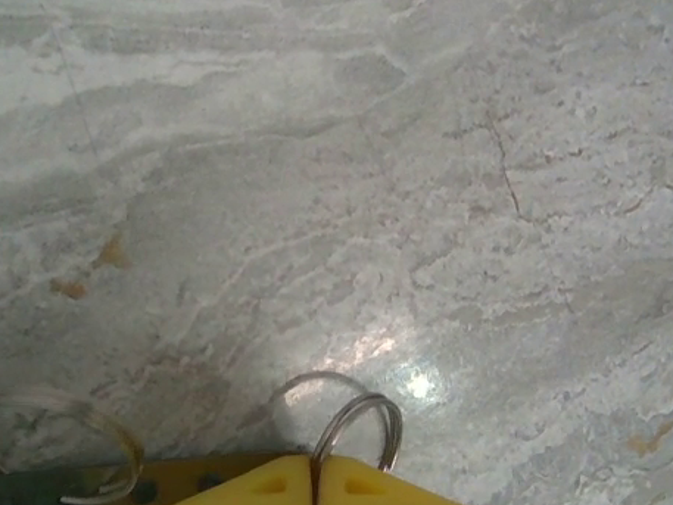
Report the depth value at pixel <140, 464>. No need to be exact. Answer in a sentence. The estimated depth of pixel <140, 464> from the camera is 85 mm.
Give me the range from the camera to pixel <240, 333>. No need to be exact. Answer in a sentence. Seen from the camera, pixel <240, 333> lies at a depth of 91 mm.
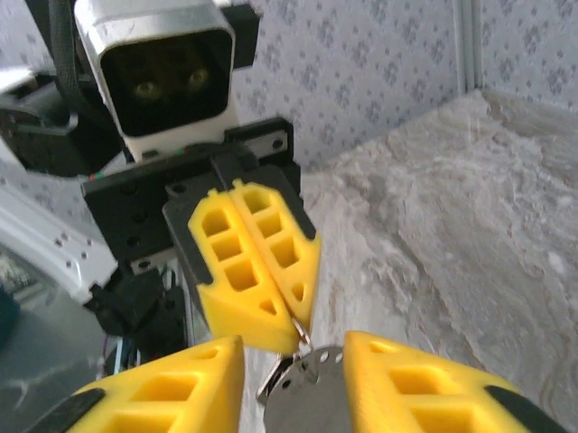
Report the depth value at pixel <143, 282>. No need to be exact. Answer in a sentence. The estimated depth of pixel <143, 282> from the camera is 448 mm.
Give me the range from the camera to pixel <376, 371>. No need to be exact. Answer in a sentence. Seen from the camera, pixel <376, 371> lies at a depth of 70 mm.
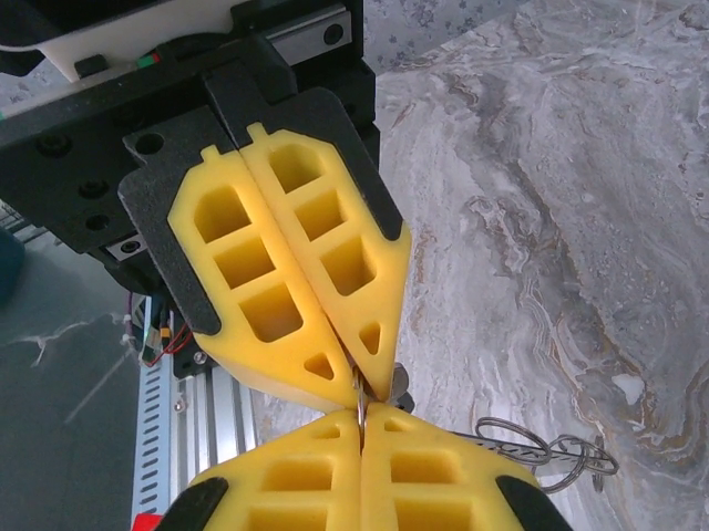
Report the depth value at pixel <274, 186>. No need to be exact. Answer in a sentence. The estimated depth of pixel <274, 186> from the camera is 93 mm.
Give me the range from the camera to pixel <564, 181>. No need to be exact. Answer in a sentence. Seen from the camera, pixel <564, 181> lies at a depth of 421 mm.
